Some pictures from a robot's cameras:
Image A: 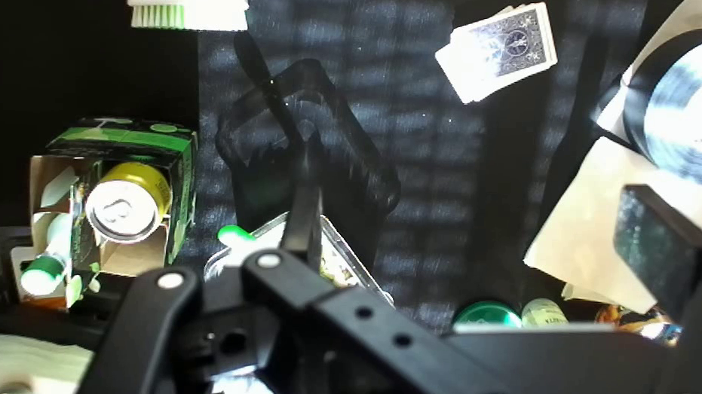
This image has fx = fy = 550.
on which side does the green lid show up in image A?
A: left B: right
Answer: B: right
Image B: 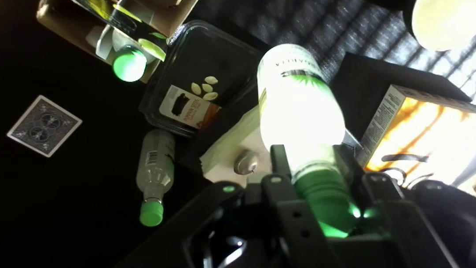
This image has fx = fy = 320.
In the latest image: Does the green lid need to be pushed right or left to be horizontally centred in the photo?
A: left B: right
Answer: A: left
